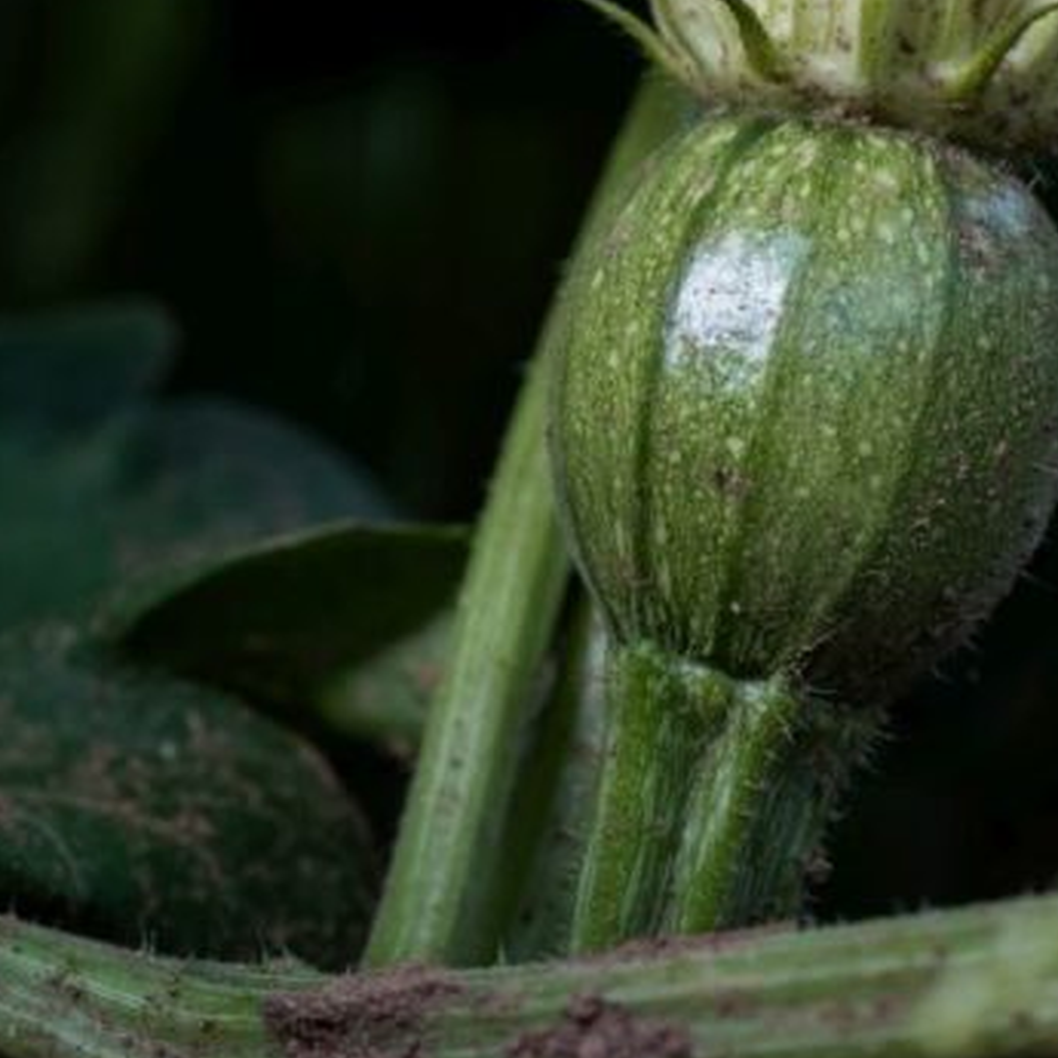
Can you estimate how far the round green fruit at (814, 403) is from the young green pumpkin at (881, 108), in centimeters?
2.6
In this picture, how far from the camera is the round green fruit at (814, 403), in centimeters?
44.3
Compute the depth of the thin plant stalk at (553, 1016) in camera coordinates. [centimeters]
41.4
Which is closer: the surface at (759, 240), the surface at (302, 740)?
surface at (759, 240)
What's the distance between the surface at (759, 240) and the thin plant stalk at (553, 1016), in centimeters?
6.7
